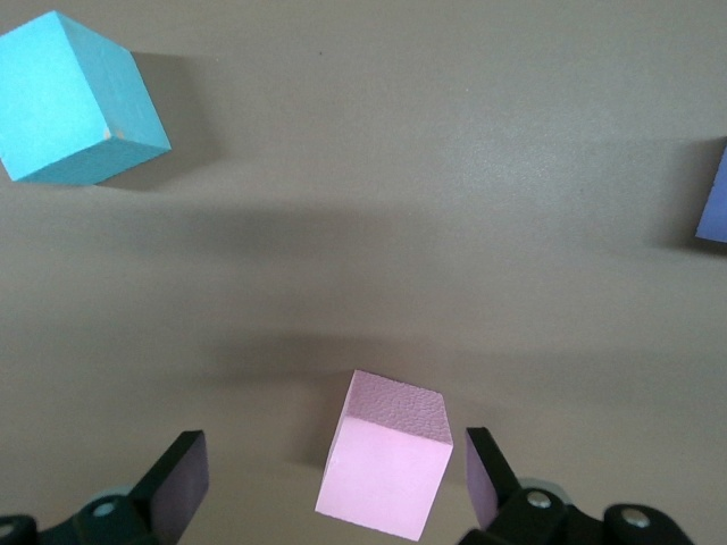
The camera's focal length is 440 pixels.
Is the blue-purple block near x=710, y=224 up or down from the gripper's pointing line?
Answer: up
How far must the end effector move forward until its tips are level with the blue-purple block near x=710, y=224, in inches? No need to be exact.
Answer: approximately 4 inches
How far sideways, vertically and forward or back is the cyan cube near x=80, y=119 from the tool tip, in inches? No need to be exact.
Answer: left by 5 inches, then up by 5 inches, then forward by 2 inches
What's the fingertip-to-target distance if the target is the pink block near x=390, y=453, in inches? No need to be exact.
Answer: approximately 3 inches
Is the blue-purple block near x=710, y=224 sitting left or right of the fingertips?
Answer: right
